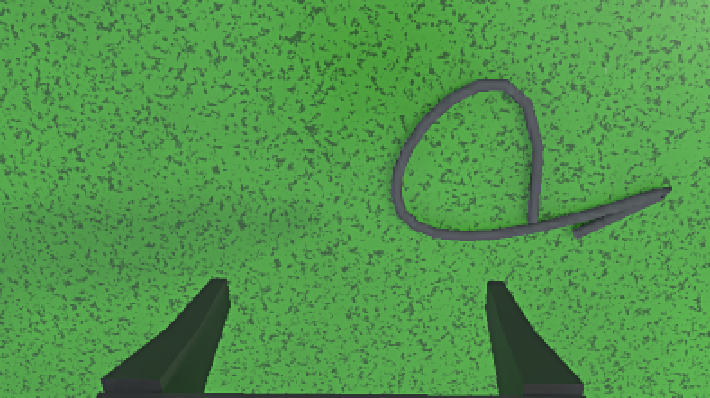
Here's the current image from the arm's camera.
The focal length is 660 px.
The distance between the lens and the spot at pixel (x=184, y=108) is 24.9 cm.
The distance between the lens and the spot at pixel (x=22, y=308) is 29.2 cm.
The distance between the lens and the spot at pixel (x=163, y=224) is 27.0 cm.
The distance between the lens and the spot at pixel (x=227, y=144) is 25.4 cm.
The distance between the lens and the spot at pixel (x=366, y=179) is 25.6 cm.
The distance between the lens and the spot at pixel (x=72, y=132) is 25.6 cm.
